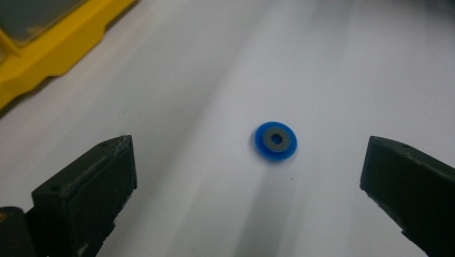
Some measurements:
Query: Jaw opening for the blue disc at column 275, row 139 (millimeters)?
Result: Approx. 29 millimeters
